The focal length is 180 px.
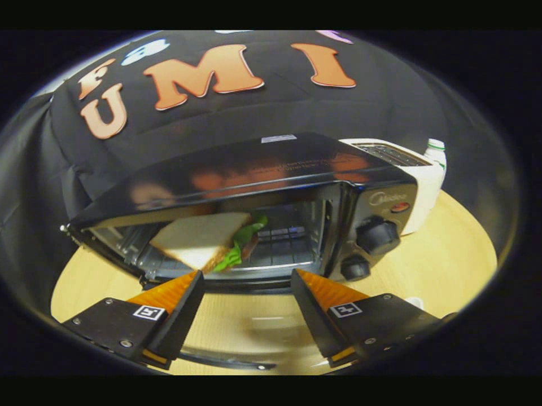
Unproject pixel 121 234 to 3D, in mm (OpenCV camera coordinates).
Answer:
(-200, 47, 185)

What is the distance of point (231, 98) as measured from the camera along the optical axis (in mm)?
458

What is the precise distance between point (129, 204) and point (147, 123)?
1.790 feet

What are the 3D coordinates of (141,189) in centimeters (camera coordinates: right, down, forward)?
(-14.1, -1.9, 16.8)

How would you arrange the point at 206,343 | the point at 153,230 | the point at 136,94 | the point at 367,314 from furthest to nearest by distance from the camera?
the point at 136,94, the point at 153,230, the point at 206,343, the point at 367,314

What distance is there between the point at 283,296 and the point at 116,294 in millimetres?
328

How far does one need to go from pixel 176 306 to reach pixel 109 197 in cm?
19.8

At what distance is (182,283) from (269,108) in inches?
21.50

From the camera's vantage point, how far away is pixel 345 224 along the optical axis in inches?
4.79

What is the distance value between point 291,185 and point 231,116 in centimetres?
49.4

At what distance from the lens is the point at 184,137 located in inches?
20.58

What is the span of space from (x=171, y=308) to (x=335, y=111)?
2.089 feet

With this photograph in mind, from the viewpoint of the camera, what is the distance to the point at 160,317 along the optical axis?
2.30 inches

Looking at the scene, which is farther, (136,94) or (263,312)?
(136,94)

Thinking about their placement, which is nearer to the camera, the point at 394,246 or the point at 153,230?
the point at 394,246

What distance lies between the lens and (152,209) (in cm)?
11.9

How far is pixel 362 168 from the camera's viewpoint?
4.92 inches

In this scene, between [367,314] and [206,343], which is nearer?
[367,314]

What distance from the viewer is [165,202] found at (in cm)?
12.6

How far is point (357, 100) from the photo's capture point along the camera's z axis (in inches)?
18.37

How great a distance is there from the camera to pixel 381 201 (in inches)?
4.20

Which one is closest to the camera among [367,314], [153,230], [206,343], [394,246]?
[367,314]

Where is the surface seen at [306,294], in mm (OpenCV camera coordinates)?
(25, 67, 104)
